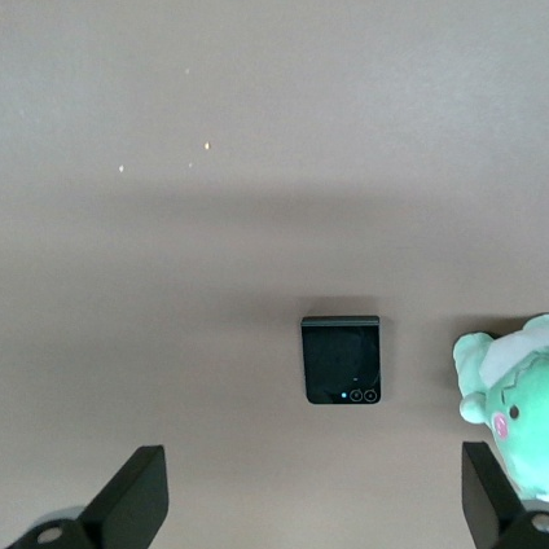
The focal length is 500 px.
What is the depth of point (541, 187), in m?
0.42
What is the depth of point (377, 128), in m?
0.42
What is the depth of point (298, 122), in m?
0.42
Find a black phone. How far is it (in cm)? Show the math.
Location: (339, 345)
Edge pixels: (303, 360), (380, 360)
Apparent span = 380 - 303 = 77 px
Real span ≈ 6.9 cm
Depth = focal length × real span / apparent span = 500 × 6.9 / 77 = 44.8 cm
